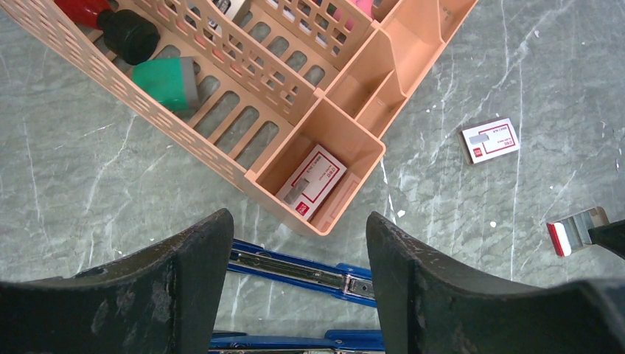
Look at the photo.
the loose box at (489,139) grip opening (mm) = 40
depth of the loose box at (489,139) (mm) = 356
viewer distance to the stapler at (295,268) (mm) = 286
